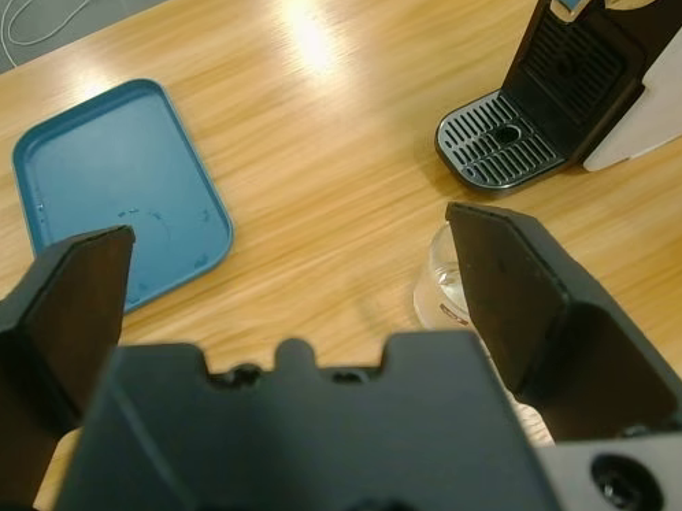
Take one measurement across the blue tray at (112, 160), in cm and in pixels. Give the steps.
Physical size ≈ 17.0 cm
Edges: (32, 243), (199, 160)
Size in pixels = √((199 − 32)² + (243 − 160)²) = 186 px
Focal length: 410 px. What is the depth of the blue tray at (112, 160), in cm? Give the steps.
Depth = focal length × physical size ÷ size in pixels = 410 × 17.0 ÷ 186 = 37.5 cm
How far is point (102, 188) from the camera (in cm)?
39.3
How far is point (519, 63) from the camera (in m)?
0.312
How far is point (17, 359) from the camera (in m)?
0.073
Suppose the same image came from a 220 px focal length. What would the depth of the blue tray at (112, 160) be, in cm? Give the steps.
Depth = focal length × physical size ÷ size in pixels = 220 × 17.0 ÷ 186 = 20.1 cm
